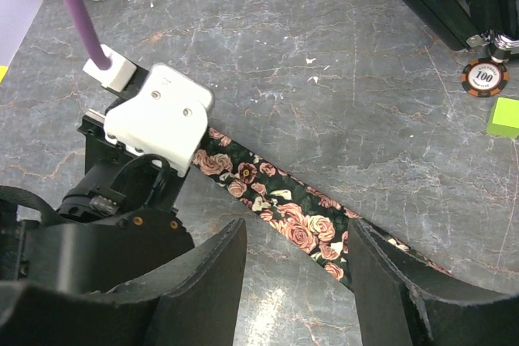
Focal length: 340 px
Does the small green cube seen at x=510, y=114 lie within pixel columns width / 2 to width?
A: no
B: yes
B
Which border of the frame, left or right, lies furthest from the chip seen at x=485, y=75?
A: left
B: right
A
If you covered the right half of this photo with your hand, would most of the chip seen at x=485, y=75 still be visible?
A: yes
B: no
B
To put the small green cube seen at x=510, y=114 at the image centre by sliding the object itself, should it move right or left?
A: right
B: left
B
